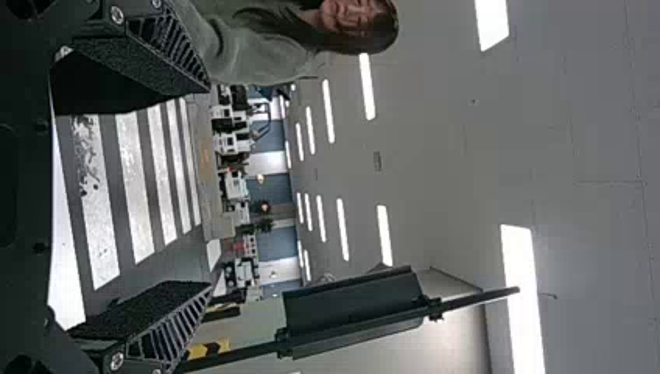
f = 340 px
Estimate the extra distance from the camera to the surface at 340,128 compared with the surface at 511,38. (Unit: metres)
4.32
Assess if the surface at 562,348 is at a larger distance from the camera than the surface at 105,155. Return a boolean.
false
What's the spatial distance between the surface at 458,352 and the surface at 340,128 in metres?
4.54
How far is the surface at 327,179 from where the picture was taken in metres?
7.88
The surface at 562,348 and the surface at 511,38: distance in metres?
1.82
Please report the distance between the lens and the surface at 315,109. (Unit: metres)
8.15
